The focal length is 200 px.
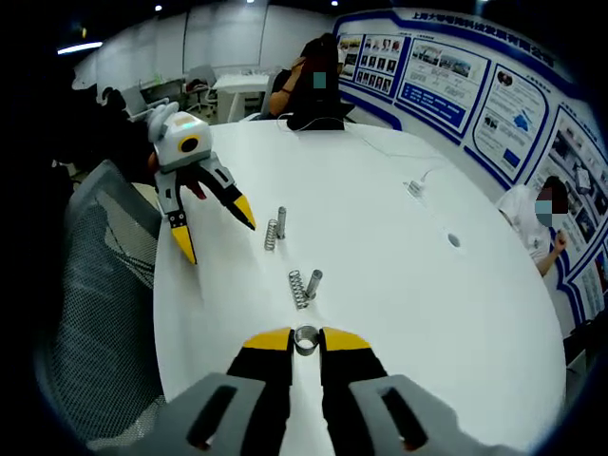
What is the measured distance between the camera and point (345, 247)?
0.321 m

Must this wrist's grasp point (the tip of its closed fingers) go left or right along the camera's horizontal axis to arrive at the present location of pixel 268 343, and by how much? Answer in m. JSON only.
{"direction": "left", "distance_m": 0.022}

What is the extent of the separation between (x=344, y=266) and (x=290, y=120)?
21.90 inches

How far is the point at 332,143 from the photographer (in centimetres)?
59.0

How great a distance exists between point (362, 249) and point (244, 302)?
202 millimetres

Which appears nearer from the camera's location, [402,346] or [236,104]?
[402,346]

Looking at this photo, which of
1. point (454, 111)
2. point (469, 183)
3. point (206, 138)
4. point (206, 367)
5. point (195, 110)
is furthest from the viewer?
point (195, 110)

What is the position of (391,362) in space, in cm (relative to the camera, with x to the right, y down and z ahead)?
(11.0, 16.5, 20.6)

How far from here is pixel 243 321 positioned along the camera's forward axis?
220mm

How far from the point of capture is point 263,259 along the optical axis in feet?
0.929

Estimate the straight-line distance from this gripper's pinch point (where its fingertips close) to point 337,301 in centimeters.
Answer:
13.9

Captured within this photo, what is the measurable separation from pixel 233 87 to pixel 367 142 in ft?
5.316

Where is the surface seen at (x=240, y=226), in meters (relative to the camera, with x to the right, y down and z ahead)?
(-0.109, -0.014, 0.317)

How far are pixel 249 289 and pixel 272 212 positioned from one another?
0.491 feet

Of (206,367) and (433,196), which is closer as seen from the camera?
(206,367)

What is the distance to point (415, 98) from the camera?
1821 millimetres

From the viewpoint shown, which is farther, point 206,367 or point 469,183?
point 469,183

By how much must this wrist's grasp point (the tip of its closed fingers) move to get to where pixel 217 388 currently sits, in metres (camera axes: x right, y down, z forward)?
(-0.033, -0.013, -0.081)

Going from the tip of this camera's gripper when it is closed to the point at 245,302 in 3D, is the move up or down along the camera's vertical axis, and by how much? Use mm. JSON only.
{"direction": "down", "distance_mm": 24}

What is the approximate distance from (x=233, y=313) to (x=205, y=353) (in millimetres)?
64

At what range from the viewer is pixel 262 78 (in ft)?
6.154

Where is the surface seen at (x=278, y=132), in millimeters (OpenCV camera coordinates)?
(-95, -341, 599)

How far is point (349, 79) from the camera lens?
9.327 feet

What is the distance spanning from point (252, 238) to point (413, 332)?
28.3 cm

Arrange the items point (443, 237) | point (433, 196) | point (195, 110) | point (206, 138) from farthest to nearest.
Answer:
point (195, 110), point (433, 196), point (443, 237), point (206, 138)

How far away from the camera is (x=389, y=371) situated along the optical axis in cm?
19.7

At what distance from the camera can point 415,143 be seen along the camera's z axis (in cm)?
82.2
